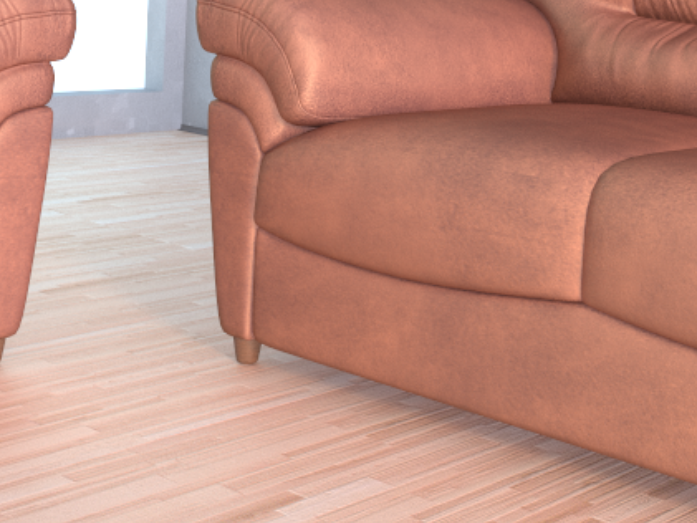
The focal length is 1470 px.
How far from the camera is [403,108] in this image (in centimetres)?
244

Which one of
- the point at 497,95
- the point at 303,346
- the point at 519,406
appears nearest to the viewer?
the point at 519,406

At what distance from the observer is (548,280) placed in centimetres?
200

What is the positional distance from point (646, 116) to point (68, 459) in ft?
3.44

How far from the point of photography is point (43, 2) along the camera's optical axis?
7.66 ft

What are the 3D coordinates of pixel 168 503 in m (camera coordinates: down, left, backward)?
(0.30, 0.22, -1.91)

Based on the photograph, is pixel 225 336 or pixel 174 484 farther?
pixel 225 336

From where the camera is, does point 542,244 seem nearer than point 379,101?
Yes

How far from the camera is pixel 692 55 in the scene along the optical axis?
247cm

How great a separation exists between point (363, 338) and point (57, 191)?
189 cm

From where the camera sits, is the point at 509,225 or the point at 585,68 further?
the point at 585,68

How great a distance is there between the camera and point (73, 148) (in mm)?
4676

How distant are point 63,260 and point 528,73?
1111 millimetres

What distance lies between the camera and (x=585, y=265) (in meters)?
1.96

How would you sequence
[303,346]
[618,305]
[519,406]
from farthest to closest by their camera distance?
1. [303,346]
2. [519,406]
3. [618,305]

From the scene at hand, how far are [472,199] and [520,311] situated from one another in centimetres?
17

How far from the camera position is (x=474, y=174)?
6.78 feet

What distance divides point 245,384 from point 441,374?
0.38 m

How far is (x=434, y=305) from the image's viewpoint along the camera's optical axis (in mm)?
2161

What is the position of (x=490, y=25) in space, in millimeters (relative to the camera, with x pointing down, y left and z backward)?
(-427, -257, -2633)

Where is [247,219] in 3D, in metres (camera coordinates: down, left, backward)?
(-0.07, 0.16, -2.42)

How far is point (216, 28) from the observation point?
2402 mm

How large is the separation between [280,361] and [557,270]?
69cm
